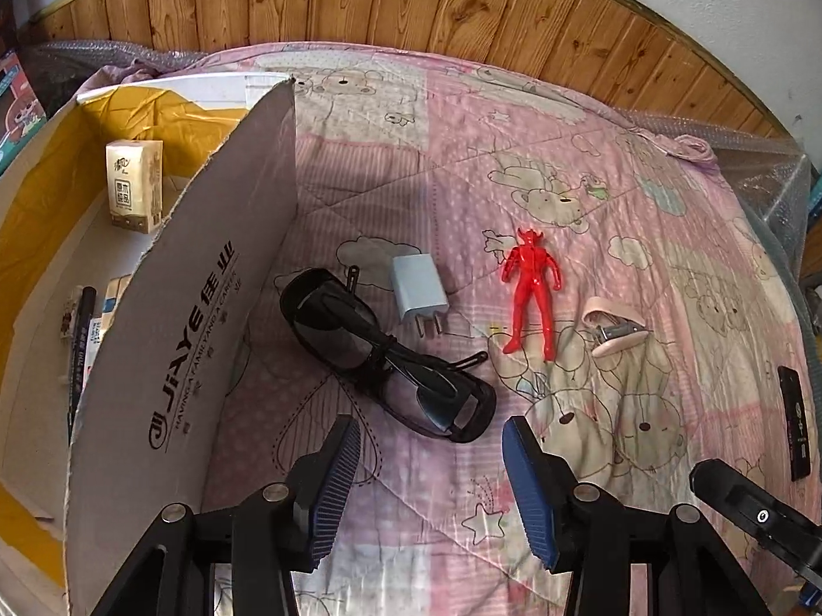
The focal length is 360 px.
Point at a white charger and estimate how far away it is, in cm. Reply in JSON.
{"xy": [416, 281], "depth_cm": 23.7}
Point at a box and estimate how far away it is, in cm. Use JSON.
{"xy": [137, 194], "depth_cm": 19.3}
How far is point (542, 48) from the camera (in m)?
0.40
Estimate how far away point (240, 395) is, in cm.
19.8
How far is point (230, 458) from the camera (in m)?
0.18
